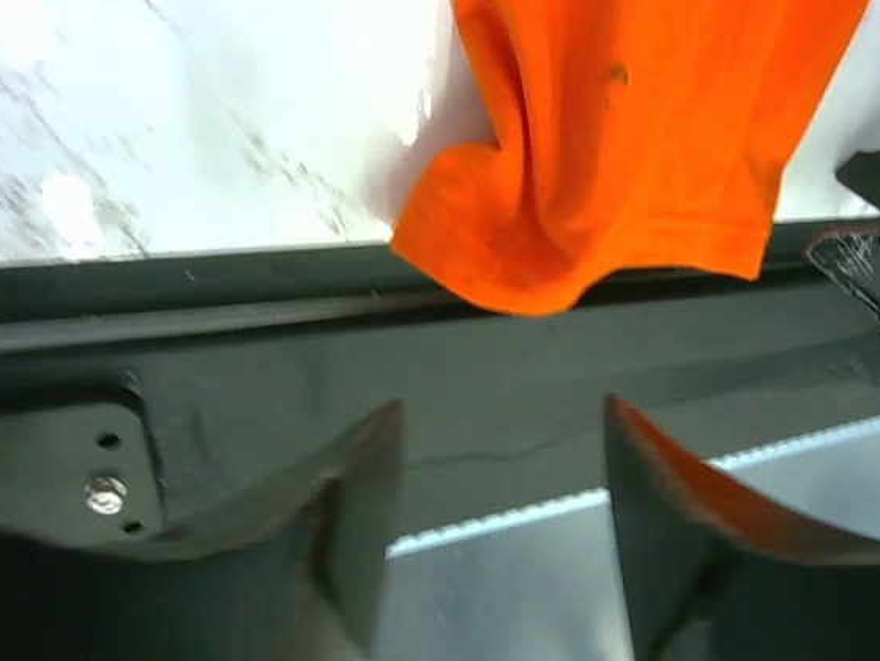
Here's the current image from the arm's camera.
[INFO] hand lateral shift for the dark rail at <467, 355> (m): left: 0.013
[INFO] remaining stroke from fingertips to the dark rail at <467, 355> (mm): 68
